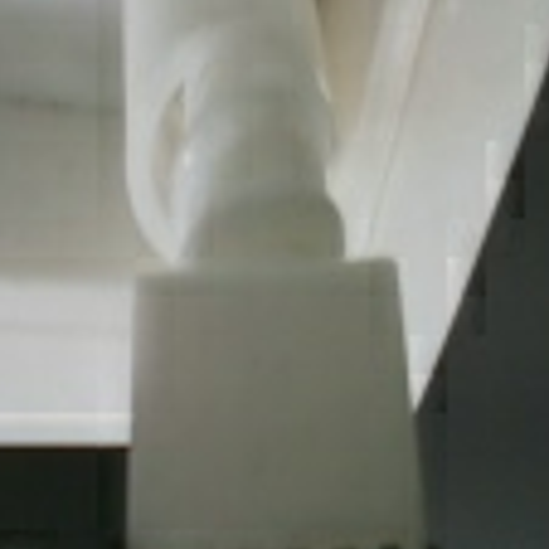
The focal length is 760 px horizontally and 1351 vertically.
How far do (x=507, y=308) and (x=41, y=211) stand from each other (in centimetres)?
12.0

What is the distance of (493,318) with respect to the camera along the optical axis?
0.647 ft

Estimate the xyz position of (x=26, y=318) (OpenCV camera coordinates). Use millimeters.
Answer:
(-42, 4, 127)

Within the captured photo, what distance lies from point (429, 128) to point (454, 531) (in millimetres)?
141

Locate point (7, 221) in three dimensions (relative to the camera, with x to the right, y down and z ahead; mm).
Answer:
(-44, -5, 125)

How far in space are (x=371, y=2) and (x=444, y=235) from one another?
0.029 meters

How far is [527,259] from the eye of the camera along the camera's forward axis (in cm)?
18.9

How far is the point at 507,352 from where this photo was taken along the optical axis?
205 mm

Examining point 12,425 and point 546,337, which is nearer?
point 12,425

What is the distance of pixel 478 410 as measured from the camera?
0.707ft

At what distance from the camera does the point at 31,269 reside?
0.403 ft

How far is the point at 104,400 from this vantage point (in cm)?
14.0

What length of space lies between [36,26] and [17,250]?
0.075 ft

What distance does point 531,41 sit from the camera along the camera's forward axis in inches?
4.46

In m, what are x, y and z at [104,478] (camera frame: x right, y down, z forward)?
(-0.046, 0.031, 0.207)

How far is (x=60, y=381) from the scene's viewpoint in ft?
0.448

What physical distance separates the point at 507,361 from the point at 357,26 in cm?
10.7

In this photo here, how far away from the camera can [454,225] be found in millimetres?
130
